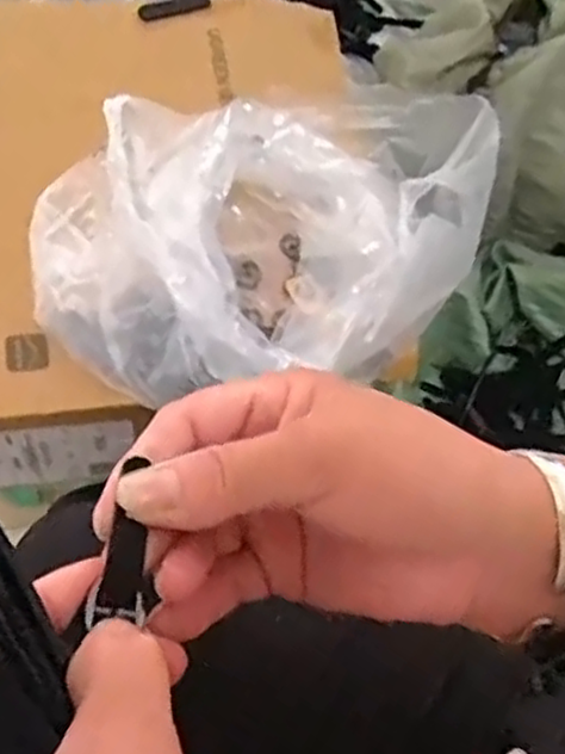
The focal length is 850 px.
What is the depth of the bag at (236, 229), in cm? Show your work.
Edge pixels: (30, 256), (480, 238)
Real span ≈ 29.8 cm
Span in pixels = sqrt((480 - 30)^2 + (256 - 238)^2) = 450 px
Depth = focal length * real span / span in pixels = 850 * 29.8 / 450 = 56.3 cm
